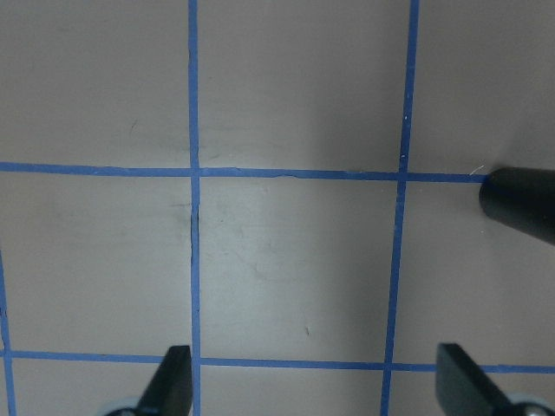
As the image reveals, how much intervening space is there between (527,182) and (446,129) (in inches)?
4.25

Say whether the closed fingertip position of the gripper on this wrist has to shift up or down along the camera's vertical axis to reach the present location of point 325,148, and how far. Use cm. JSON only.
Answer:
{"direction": "up", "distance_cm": 12.6}

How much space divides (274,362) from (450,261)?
0.821ft

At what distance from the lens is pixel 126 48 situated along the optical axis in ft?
1.462

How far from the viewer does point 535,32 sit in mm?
438

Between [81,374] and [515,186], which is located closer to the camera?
[515,186]

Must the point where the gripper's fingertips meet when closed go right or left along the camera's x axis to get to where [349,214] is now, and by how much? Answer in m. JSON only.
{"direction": "right", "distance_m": 0.068}

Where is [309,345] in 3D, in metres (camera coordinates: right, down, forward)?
(0.035, 0.173, 0.501)

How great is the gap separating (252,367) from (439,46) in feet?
1.444

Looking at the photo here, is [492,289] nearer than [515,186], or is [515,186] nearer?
[515,186]

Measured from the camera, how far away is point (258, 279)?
1.601 ft

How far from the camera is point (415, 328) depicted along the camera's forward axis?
19.52 inches

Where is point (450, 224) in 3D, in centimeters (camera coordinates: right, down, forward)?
(20.0, 2.1, 47.5)

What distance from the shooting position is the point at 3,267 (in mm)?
489

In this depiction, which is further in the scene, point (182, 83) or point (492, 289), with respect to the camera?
point (492, 289)

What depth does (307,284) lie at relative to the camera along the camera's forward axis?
48.8 cm

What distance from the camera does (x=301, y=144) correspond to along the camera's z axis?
1.512ft

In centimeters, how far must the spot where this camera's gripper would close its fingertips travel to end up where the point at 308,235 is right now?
31.9

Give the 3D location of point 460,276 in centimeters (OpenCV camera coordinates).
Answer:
(21.6, 8.4, 48.5)

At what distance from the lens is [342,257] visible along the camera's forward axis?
1.583ft

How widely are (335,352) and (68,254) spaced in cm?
34.9

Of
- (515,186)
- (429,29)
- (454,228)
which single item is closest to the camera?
(515,186)

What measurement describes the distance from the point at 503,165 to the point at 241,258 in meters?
0.325

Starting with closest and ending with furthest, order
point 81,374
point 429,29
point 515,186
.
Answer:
point 515,186
point 429,29
point 81,374

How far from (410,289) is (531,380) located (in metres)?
0.201

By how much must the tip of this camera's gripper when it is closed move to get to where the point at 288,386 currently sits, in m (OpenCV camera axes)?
(-0.003, 0.169, 0.350)

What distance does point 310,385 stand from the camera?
51.0cm
